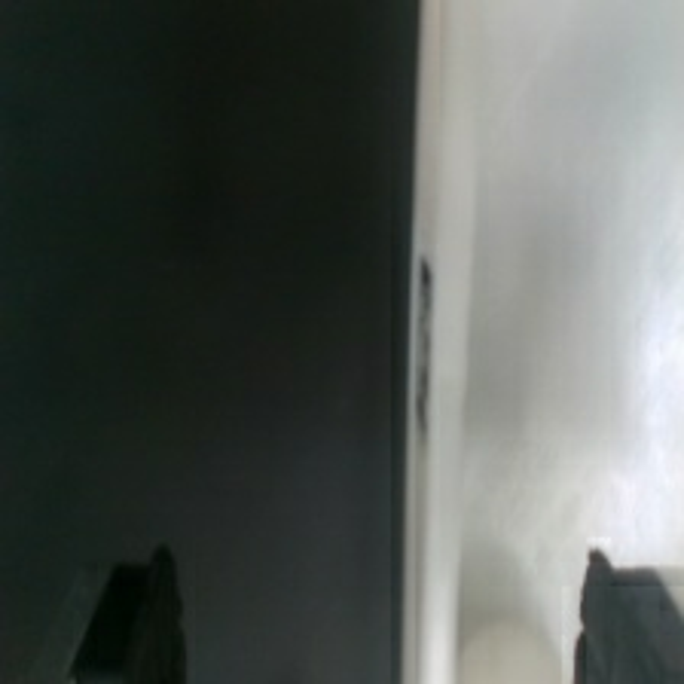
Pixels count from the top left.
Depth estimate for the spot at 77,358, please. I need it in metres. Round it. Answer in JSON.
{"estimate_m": 0.14}
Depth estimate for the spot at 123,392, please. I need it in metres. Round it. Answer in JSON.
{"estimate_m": 0.14}
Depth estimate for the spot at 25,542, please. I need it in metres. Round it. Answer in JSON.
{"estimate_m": 0.15}
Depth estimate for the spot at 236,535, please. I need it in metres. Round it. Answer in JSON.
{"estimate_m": 0.14}
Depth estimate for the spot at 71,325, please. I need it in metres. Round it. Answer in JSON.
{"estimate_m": 0.14}
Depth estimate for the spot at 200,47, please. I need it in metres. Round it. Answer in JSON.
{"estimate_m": 0.12}
